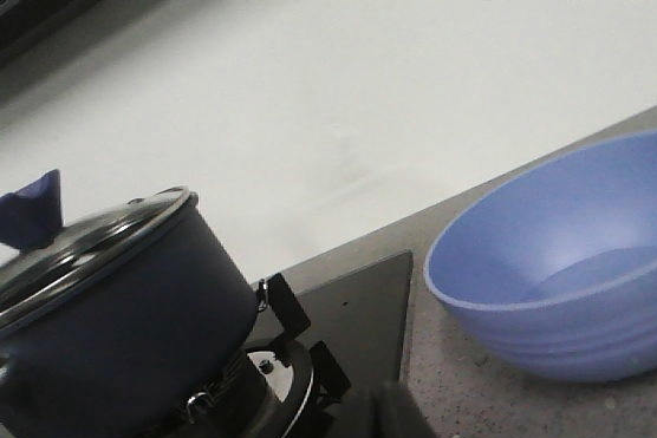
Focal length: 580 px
### Placing a thin print of this photo face down on a lightbox and looking down through the paper, which side would the matte blue bowl @ <594, 266> appear on: right or left?
Left

### If this image is rotated 90 degrees clockwise, would the lid end up below or above the gripper?
Above

### In the camera image, if the gripper moves a little to the right, is it moving toward or away from the lid?
Away from

### Which side of the frame should the arm head for if it wants to touch the matte blue bowl @ <594, 266>: left or right?
Right

